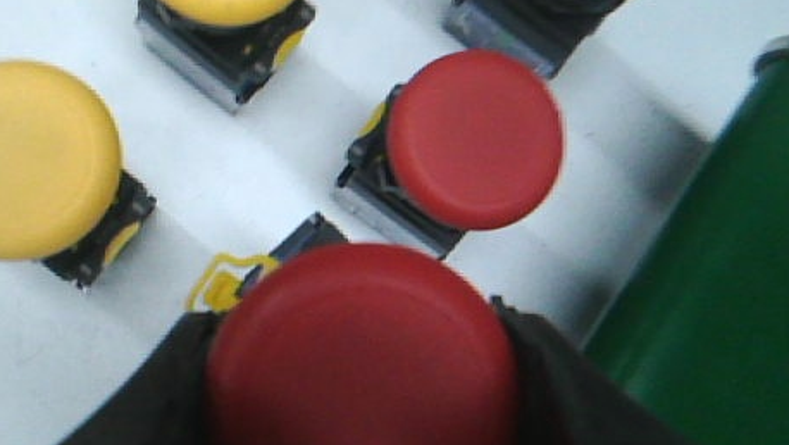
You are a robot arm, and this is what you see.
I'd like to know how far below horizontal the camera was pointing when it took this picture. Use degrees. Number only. 76
